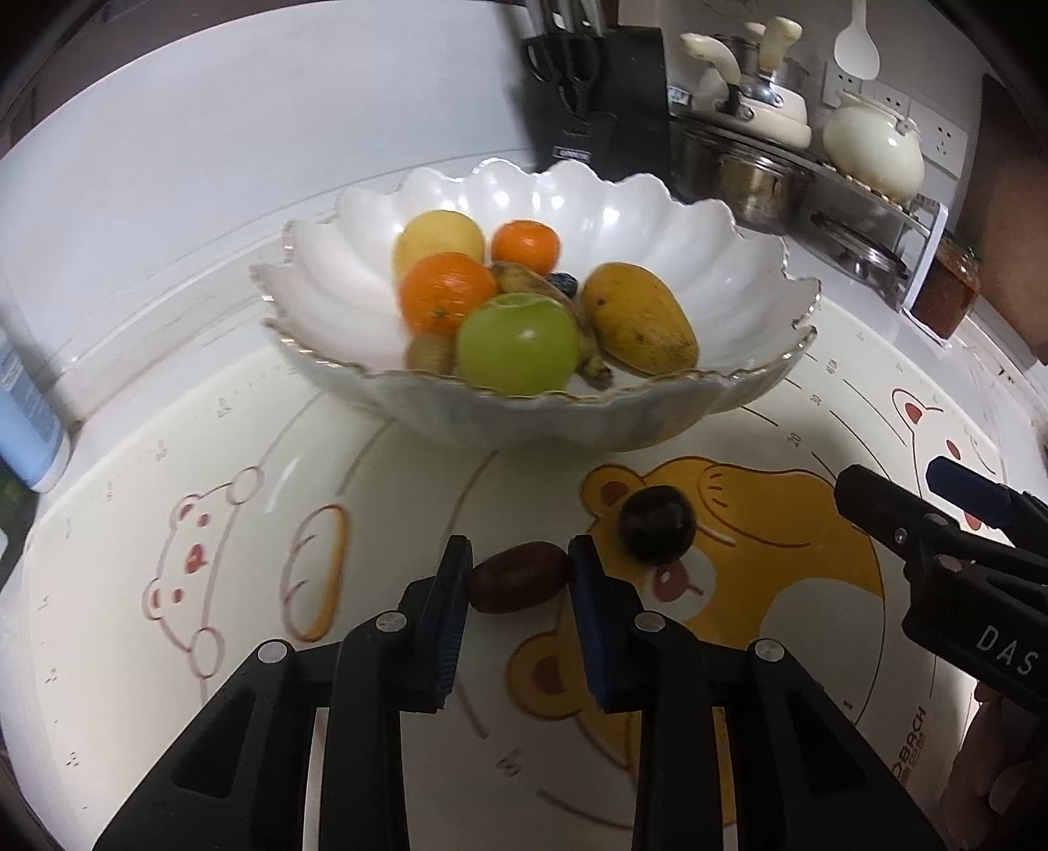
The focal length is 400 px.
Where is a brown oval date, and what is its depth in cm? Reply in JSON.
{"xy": [518, 578], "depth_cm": 11.0}
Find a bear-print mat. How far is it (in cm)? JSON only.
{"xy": [197, 459], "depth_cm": 16.2}
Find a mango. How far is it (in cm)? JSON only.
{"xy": [639, 318], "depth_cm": 17.1}
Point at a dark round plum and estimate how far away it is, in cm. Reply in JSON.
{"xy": [657, 524], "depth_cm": 12.4}
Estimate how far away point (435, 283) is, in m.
0.168
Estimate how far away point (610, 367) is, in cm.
18.9
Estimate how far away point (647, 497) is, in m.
0.130
